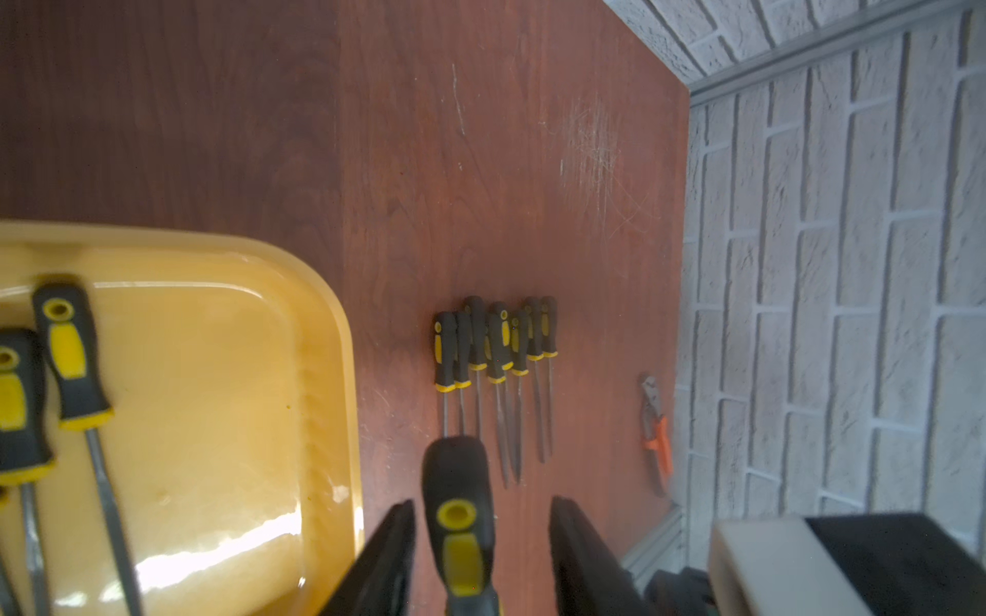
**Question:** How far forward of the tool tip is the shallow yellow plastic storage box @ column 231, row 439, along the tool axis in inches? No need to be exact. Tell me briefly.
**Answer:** Roughly 3 inches ahead of the tips.

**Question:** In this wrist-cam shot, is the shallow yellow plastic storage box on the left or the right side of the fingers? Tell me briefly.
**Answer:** Left, judging by the image.

